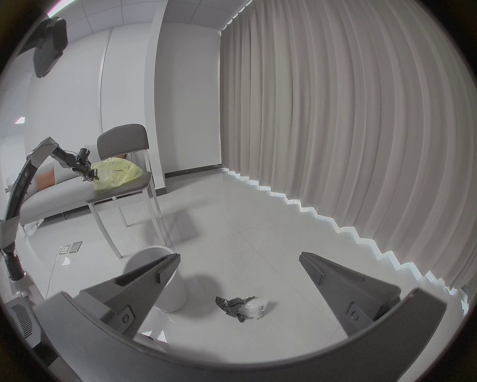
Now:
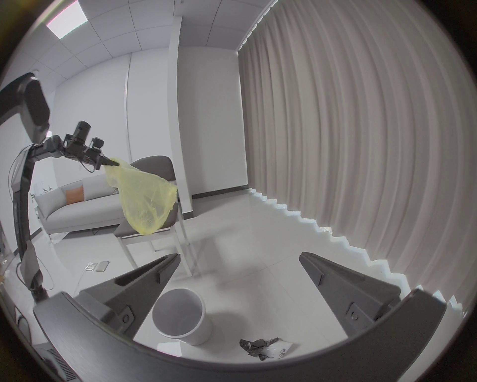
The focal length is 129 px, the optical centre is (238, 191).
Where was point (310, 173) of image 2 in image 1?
[281, 149]
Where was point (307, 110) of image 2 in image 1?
[282, 90]
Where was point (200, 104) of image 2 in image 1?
[177, 81]
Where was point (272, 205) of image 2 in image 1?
[244, 182]
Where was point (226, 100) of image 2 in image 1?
[204, 79]
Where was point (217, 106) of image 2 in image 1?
[194, 83]
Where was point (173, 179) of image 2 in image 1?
[146, 147]
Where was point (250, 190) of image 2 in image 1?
[223, 169]
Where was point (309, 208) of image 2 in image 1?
[279, 182]
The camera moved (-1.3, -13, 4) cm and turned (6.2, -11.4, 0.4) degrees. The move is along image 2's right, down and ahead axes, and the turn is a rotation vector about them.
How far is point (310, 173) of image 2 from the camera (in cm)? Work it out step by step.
Match in image 1: (281, 149)
Lens distortion: too large to triangulate
Depth ≈ 113.1 cm
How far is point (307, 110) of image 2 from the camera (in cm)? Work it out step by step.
Match in image 1: (282, 90)
Lens distortion: too large to triangulate
Depth ≈ 97.3 cm
